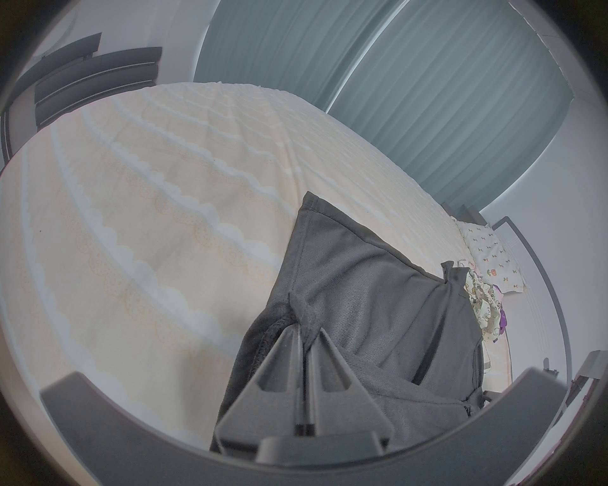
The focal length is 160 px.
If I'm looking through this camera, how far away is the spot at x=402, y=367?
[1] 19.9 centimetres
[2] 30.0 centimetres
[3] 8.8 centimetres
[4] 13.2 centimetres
4
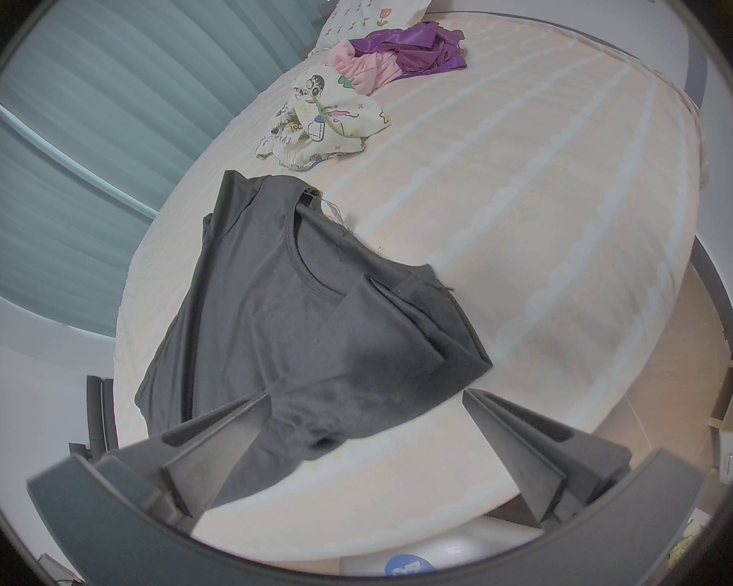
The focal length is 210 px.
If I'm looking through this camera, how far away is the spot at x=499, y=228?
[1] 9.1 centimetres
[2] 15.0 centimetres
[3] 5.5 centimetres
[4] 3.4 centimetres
2
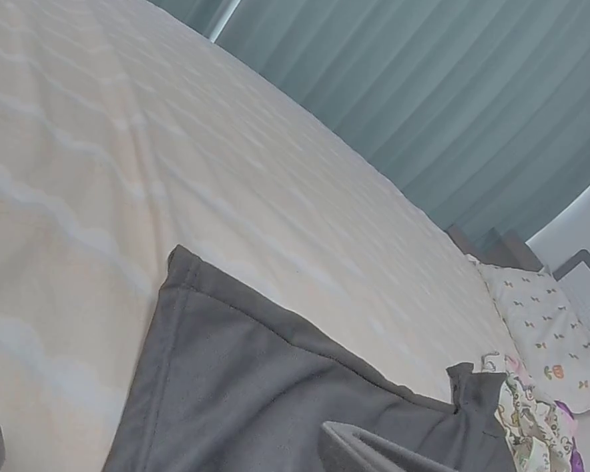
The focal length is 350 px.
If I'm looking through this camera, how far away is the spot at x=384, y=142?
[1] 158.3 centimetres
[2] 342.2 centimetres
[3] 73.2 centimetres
1
